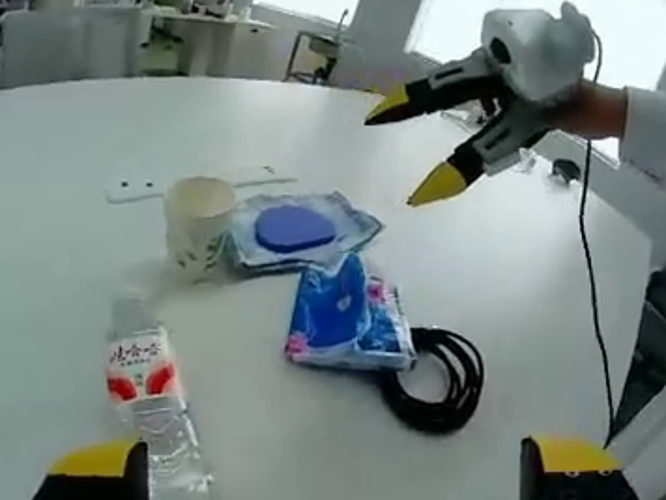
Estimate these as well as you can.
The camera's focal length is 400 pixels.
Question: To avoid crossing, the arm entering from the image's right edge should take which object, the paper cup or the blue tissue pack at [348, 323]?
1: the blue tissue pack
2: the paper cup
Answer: 1

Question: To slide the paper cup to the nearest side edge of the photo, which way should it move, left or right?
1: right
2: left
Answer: 2

